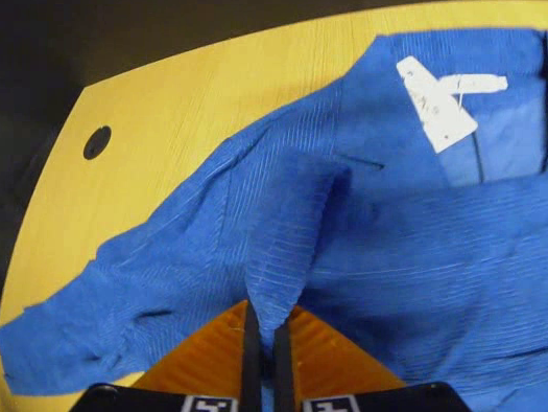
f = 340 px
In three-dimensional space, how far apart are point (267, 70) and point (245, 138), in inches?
3.8 inches.
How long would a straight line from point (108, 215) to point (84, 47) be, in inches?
11.1 inches.
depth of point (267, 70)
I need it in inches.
12.7 inches.
